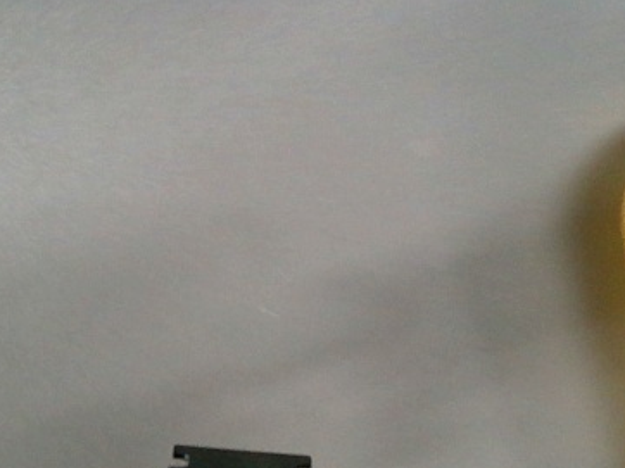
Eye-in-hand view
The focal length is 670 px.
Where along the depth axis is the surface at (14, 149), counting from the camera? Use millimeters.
223 millimeters.
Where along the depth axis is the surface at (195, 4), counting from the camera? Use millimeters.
219 millimeters.
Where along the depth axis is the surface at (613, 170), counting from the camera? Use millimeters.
252 millimeters.
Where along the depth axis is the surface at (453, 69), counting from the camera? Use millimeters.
236 millimeters.
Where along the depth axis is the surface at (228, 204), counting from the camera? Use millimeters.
238 millimeters.
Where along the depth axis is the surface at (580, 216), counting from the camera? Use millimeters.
255 millimeters.
